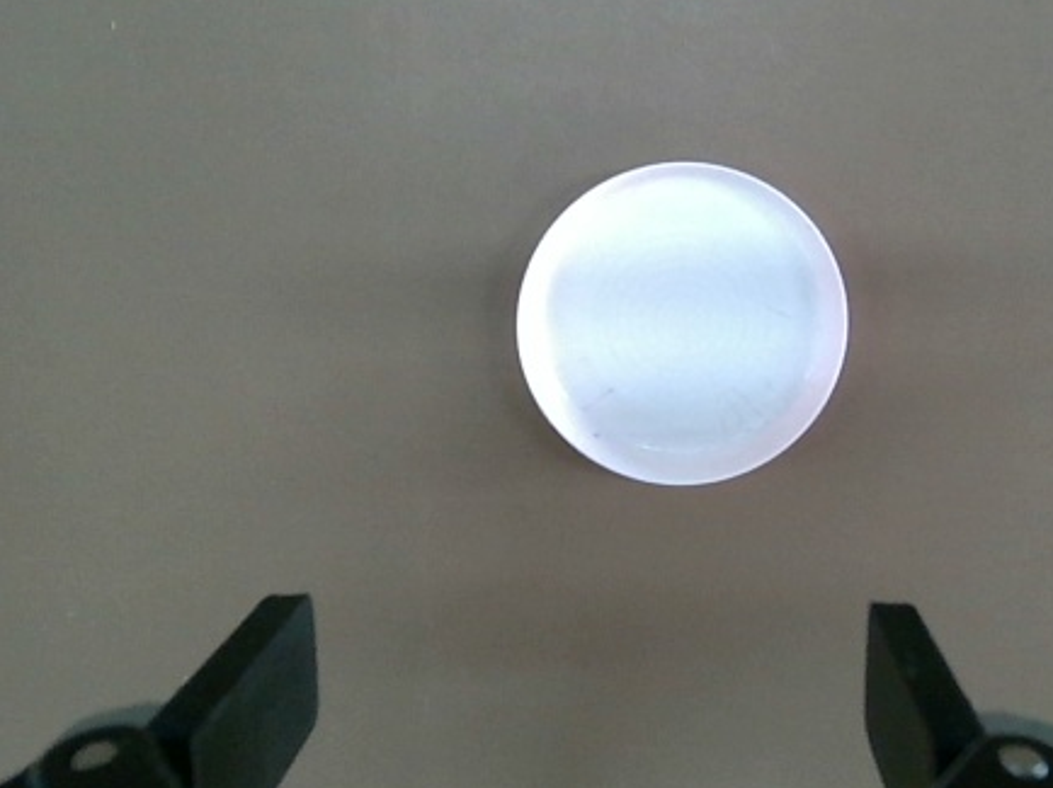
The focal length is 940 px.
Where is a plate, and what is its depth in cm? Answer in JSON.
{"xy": [685, 309], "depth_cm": 53.5}
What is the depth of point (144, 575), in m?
0.560
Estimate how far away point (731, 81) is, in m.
0.516
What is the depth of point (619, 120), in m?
0.518
